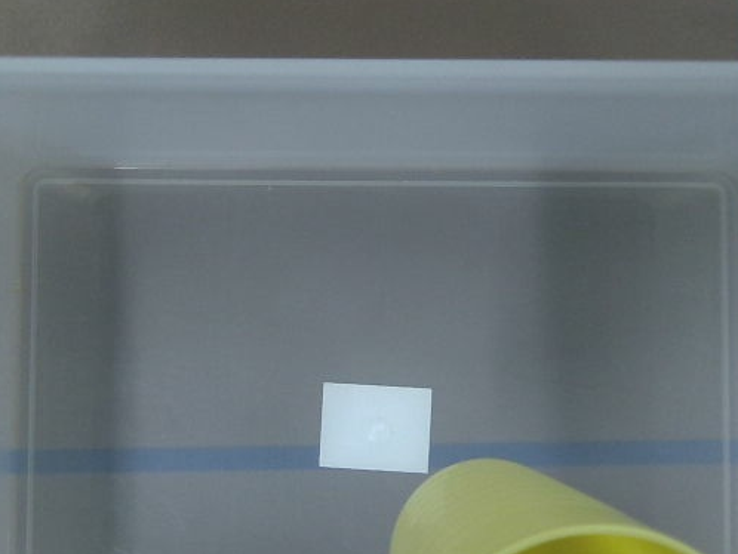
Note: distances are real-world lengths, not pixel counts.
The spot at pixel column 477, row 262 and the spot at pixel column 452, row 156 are 4.5 cm apart.
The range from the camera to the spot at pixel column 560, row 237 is 28.7 cm.
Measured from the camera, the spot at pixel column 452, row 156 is 27.9 cm away.
